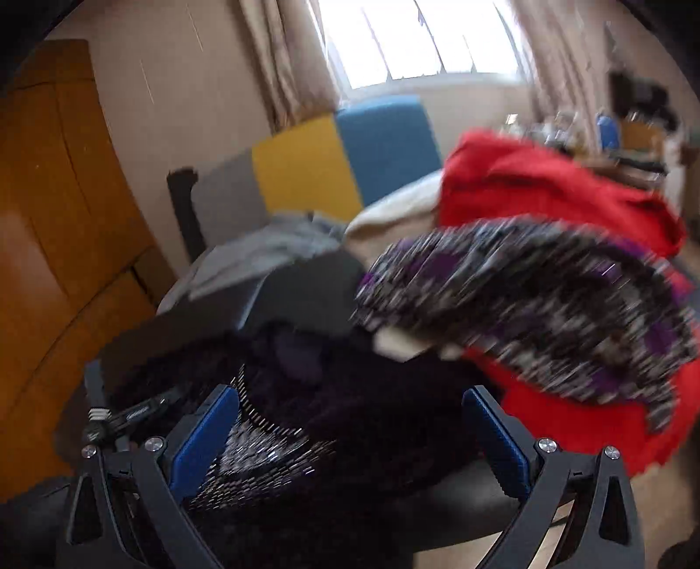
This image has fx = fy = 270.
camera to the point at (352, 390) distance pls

11.7 in.

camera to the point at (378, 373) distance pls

12.2 in.

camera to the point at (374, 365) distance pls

12.7 in.

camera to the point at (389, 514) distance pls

7.1 in.

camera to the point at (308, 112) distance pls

37.0 in.

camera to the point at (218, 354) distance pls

17.0 in.

